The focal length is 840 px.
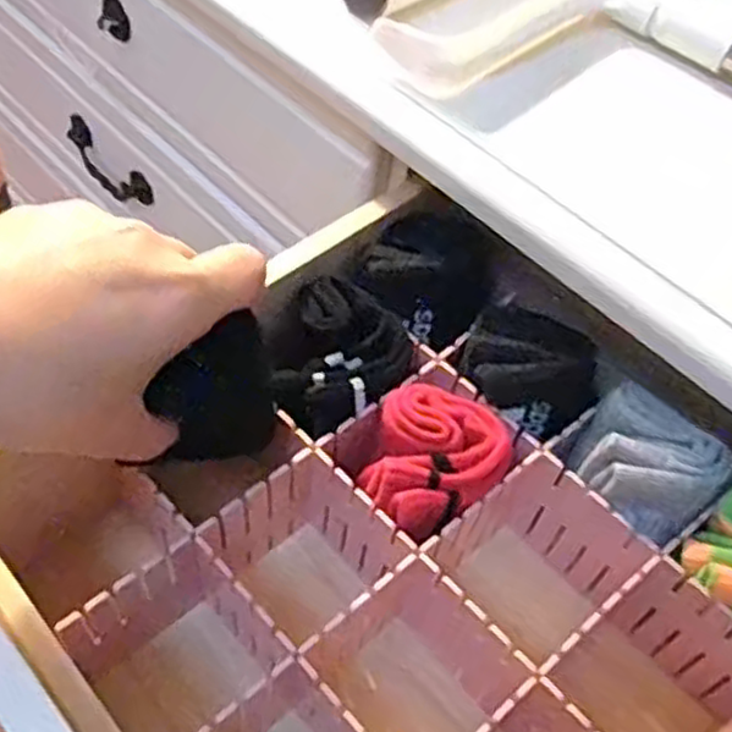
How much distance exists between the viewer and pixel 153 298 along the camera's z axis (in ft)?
0.843

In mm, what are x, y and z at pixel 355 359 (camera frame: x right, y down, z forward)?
(-5, -3, 374)

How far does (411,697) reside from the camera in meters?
0.368

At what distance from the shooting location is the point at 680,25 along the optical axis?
411 millimetres

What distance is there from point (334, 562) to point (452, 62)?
233 millimetres

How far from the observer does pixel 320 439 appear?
0.360 m

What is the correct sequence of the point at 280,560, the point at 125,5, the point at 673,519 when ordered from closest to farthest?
the point at 673,519 → the point at 280,560 → the point at 125,5

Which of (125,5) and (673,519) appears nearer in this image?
(673,519)

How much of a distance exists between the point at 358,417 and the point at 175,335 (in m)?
0.121

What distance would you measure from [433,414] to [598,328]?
0.352 feet

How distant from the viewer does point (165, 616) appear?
377 millimetres

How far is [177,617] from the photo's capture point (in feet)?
1.240

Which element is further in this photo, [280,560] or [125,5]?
[125,5]

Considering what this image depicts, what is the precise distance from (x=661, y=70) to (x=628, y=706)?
0.963 feet

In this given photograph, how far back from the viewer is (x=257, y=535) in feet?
1.316

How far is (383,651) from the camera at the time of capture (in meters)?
0.378

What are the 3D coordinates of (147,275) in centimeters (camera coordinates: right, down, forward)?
(-6.6, -2.7, 25.3)

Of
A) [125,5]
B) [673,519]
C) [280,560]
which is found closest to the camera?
[673,519]

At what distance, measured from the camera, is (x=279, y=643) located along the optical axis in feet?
1.022

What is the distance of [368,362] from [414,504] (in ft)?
0.229

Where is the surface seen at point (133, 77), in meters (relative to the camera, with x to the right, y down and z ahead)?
(-0.162, -0.200, 0.579)

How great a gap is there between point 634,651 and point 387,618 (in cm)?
11.4
